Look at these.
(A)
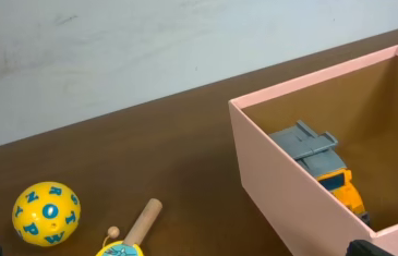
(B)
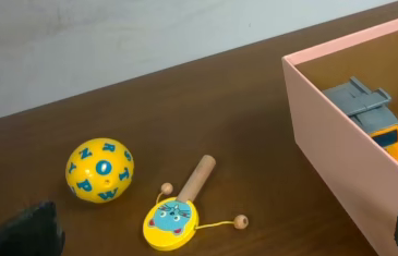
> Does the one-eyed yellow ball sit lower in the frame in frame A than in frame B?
Yes.
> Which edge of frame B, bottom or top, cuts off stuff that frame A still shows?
Top.
